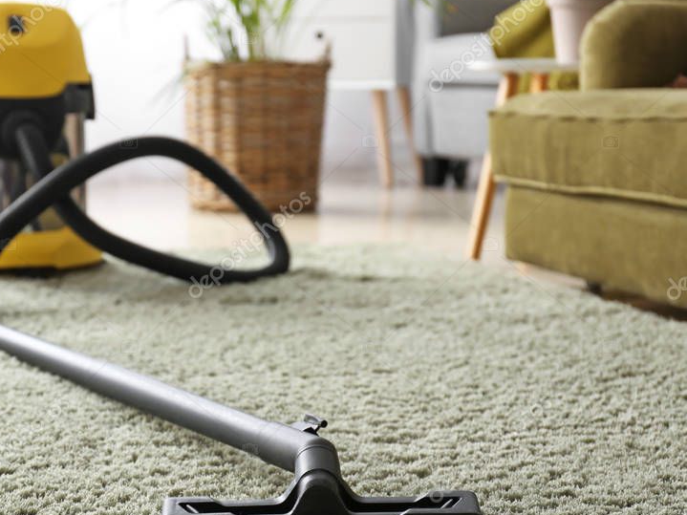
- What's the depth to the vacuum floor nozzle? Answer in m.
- 1.75 metres.
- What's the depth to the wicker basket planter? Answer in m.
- 3.61 metres.
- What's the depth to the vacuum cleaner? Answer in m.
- 2.70 metres.
